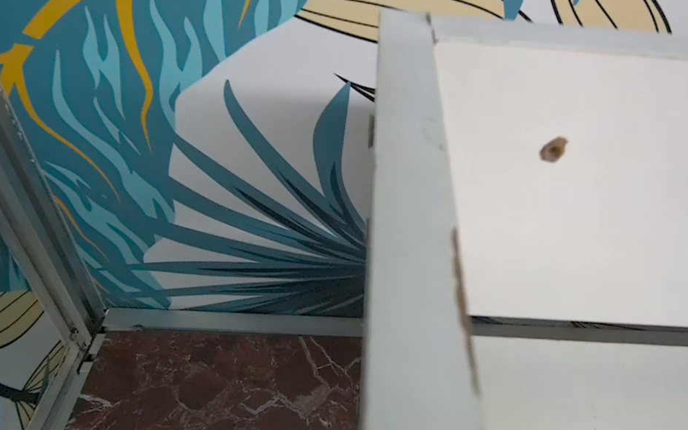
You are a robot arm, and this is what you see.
I want to know how far pixel <320, 394> is from the camera. Tell me briefly.
Answer: Roughly 43.6 centimeters from the viewpoint.
which of pixel <372, 2> and pixel <576, 85> does the camera see from farther away
Tell me briefly.
Answer: Pixel <372, 2>, by depth.
Estimate how far from the lens pixel <482, 96> is. Answer in a sentence.
Answer: I'd estimate 10.7 centimeters.
Report the depth value at pixel <411, 65>. Tell me briefly.
Answer: 9.4 centimeters or so.
How much distance lies between pixel <603, 364> and pixel <576, 85>, point to point? Tell me briefly.
Answer: About 11.5 centimeters.
